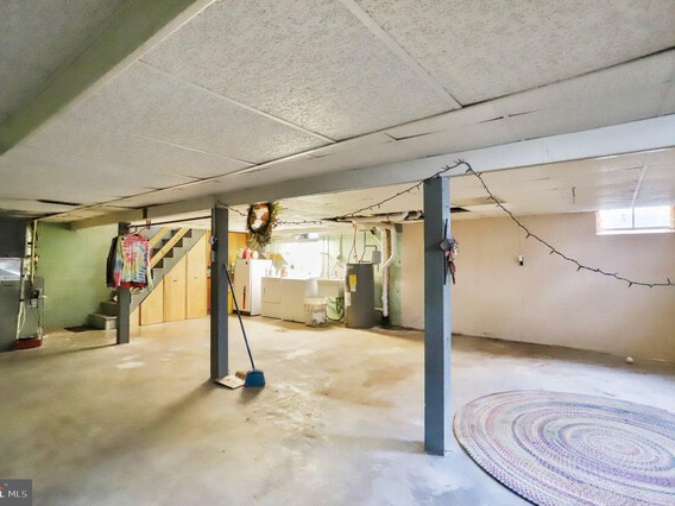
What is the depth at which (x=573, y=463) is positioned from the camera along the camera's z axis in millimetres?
2409

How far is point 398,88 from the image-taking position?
1457 millimetres

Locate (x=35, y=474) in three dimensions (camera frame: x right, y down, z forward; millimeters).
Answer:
(-1938, 1419, 2212)

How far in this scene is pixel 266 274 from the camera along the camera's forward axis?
876 centimetres

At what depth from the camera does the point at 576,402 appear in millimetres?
3434

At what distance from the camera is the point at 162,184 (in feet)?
11.0

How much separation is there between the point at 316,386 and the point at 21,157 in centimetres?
319

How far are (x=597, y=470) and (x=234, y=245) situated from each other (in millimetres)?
8346

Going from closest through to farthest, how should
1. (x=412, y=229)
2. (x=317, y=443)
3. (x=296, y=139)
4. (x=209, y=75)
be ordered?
1. (x=209, y=75)
2. (x=296, y=139)
3. (x=317, y=443)
4. (x=412, y=229)

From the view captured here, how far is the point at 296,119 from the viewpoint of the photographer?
1764 millimetres

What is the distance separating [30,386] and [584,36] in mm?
5280

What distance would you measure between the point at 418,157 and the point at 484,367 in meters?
3.20

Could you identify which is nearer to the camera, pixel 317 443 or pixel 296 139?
pixel 296 139

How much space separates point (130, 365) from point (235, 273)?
14.0ft

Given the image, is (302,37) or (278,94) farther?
(278,94)

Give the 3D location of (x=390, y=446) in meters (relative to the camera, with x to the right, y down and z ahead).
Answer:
(0.39, 1.43, 2.62)

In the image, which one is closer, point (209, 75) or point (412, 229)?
point (209, 75)

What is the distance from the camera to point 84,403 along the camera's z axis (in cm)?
330

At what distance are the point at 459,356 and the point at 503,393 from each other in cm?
135

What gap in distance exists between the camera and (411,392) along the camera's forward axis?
365cm

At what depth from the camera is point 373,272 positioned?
7.20m

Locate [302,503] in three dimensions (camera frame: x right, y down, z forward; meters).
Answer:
(-0.20, 1.42, 1.99)

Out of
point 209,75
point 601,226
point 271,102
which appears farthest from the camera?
point 601,226
